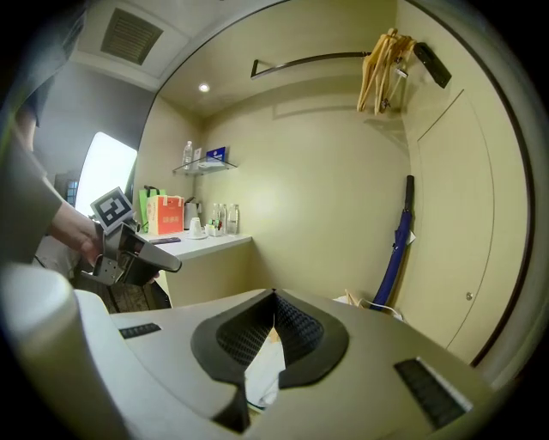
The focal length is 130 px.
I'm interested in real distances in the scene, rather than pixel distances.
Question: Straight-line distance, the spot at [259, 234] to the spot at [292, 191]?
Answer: 34.7 cm

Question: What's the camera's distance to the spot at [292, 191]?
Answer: 74.1 cm

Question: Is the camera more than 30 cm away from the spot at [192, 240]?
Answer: Yes

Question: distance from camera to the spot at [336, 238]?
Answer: 65.0 cm

